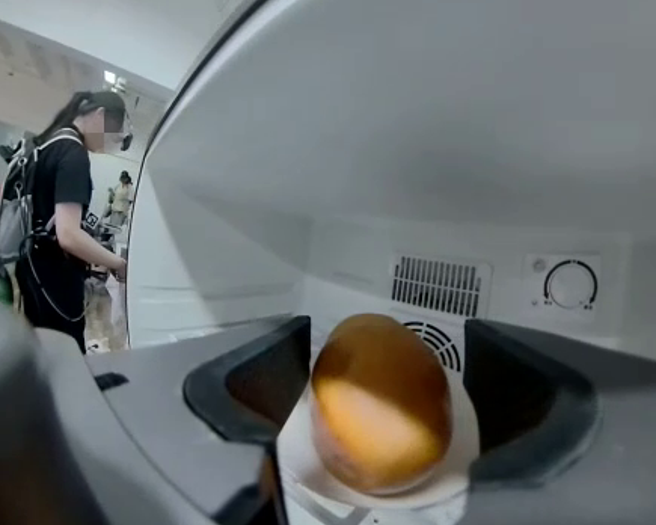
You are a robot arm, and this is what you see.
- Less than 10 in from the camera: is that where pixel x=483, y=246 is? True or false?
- true
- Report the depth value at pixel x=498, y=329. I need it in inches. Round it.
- Close to 3 in.
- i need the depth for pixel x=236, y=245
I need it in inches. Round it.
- Estimated at 10 in.
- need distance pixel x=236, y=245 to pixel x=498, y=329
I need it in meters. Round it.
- Around 0.25 m.
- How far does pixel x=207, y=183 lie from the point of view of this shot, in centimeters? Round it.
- Pixel x=207, y=183 sits about 17 cm away.
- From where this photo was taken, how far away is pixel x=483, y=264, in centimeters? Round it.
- About 17 cm.
